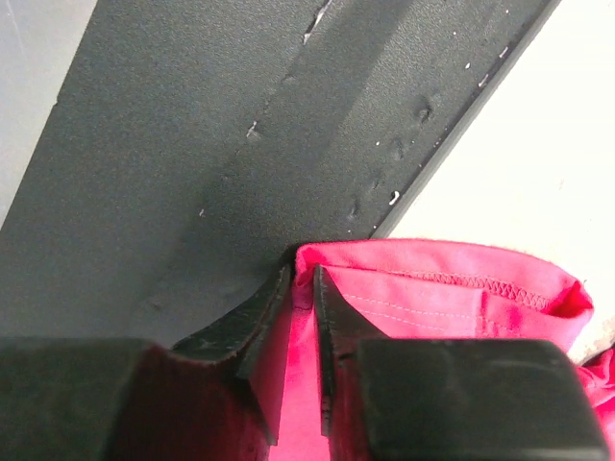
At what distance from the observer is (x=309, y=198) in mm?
141

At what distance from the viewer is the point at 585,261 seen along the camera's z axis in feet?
0.564

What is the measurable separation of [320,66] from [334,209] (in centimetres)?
5.1

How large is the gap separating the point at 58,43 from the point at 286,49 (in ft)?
0.224

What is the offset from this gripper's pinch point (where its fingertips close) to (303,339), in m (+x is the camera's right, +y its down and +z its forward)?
(0.000, 0.028, 0.008)

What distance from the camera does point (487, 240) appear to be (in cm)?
16.1

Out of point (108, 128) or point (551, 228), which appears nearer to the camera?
point (108, 128)

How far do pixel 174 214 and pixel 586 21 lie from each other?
16.2 cm

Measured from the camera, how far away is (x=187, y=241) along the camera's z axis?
0.139 metres

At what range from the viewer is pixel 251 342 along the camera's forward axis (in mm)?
78

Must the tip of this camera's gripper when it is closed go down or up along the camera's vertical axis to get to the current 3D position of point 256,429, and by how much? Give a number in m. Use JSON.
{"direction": "down", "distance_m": 0.021}

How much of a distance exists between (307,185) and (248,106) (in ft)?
0.113

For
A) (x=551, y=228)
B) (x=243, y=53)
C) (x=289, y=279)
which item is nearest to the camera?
(x=243, y=53)

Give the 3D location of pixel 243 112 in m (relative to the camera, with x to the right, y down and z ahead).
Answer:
(-0.024, -0.038, 0.125)

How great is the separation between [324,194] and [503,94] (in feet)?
0.249

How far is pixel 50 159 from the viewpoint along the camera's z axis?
122mm

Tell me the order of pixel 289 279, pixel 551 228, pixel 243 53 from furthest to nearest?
pixel 551 228, pixel 289 279, pixel 243 53

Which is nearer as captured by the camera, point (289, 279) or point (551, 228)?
point (289, 279)

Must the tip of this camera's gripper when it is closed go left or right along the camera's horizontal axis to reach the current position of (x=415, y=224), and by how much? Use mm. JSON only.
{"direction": "right", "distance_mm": 46}

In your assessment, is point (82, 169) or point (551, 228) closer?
point (82, 169)

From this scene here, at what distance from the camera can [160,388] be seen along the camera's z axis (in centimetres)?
3.9

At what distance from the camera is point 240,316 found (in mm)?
94

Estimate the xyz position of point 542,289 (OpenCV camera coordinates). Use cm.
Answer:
(9.9, 2.6, 16.3)

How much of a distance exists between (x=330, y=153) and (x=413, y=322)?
0.263ft

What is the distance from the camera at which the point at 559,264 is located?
0.170 metres

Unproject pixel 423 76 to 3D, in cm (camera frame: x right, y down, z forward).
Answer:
(3.8, -5.3, 13.1)

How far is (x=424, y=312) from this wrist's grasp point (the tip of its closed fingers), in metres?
0.055
